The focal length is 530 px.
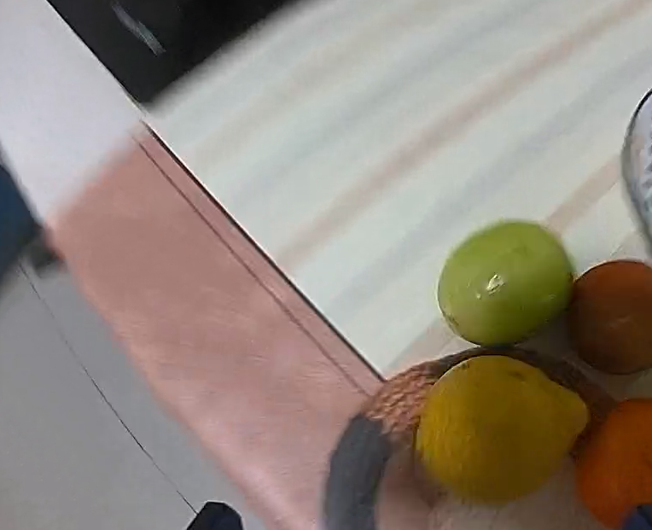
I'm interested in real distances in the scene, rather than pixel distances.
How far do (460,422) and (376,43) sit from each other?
0.821ft

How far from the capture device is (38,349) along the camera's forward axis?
1.169 meters

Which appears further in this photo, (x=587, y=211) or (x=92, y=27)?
(x=92, y=27)

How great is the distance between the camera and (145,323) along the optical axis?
28.3cm

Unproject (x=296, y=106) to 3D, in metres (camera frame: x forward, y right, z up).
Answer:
(0.318, -0.021, 0.099)

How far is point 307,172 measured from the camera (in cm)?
30.0

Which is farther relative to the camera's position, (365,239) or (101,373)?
(101,373)

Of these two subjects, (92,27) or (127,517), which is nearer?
(92,27)

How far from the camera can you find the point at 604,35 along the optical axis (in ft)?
1.036

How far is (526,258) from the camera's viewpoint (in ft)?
0.698

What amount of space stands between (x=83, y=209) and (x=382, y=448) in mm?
239

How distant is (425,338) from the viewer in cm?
25.8

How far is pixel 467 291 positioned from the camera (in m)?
0.220

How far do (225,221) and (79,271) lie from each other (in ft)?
0.328

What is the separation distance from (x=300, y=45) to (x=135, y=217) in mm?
154

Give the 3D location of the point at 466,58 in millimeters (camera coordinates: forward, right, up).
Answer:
(317, 84, 138)

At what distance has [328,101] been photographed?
1.039ft

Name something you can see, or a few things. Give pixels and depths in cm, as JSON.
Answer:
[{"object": "yellow lemon", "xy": [493, 425], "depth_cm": 19.0}, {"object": "brown fruit", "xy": [623, 315], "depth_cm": 20.1}]
